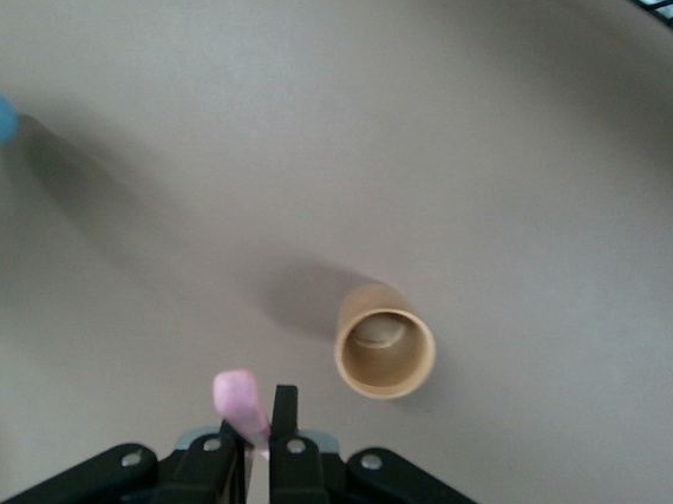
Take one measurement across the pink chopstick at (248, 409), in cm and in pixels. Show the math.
Actual span ~ 1.1 cm
Edges: (222, 417), (264, 405)
Apparent span = sqrt((264 - 222)**2 + (417 - 405)**2) = 44 px
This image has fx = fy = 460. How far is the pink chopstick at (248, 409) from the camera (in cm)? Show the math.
Distance = focal length * actual span / apparent span = 460 * 1.1 / 44 = 11.5 cm
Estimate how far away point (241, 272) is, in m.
0.523
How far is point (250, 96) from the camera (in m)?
0.501
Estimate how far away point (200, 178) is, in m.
0.516
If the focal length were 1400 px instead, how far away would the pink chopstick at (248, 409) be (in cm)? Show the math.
Distance = focal length * actual span / apparent span = 1400 * 1.1 / 44 = 35.0 cm
